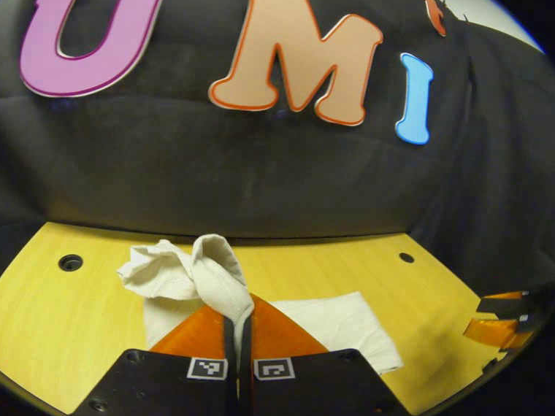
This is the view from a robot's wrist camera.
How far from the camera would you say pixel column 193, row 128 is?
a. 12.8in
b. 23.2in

a

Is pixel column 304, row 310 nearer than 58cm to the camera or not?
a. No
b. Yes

b

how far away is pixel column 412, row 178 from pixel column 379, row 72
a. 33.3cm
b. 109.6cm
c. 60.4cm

a

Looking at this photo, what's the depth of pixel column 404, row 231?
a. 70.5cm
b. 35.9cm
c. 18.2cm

a

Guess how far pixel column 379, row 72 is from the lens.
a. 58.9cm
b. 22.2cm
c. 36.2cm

c

